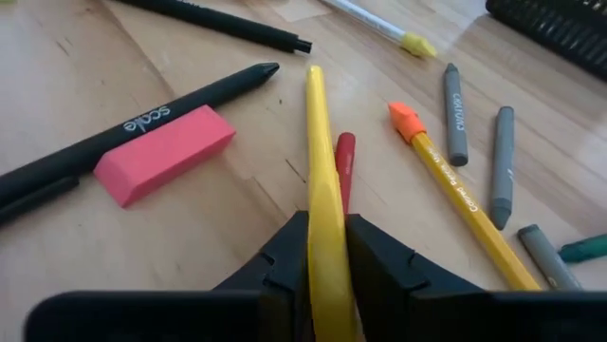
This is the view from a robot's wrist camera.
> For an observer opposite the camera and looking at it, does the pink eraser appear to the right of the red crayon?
yes
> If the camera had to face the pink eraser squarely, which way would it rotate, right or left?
left
